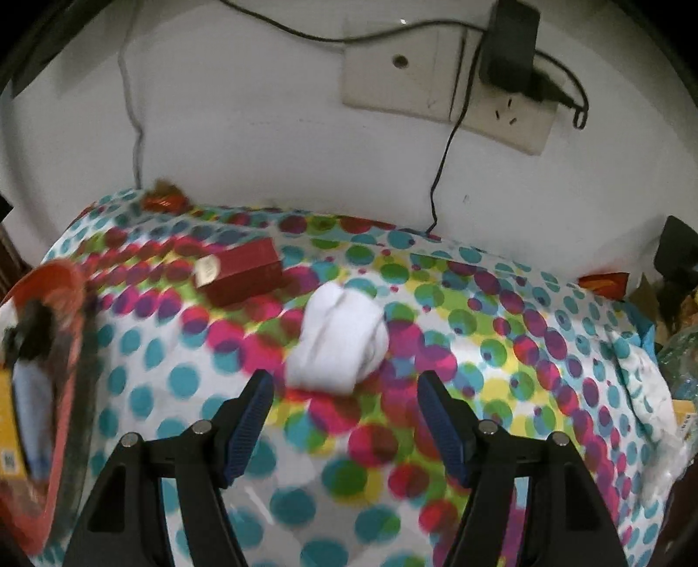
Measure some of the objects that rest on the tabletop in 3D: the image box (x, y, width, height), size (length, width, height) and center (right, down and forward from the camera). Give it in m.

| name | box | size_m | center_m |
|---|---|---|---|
| white cloth roll | [286, 282, 102, 113] | [0.052, 0.046, 0.047] | [-0.005, 0.038, 0.144] |
| dark red box | [193, 238, 89, 69] | [0.062, 0.031, 0.028] | [-0.082, -0.005, 0.189] |

